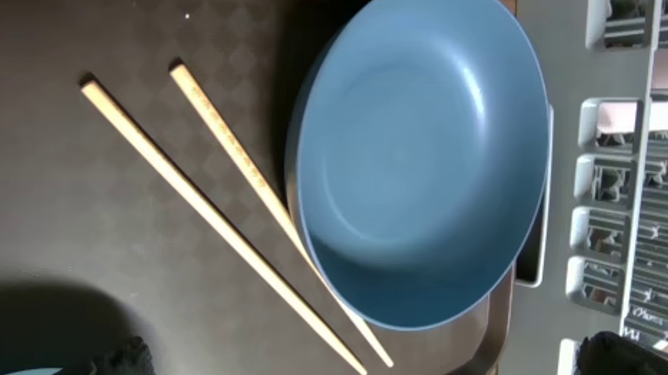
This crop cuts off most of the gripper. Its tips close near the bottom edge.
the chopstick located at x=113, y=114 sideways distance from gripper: Left: 109 mm
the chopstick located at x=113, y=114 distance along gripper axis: 127 mm
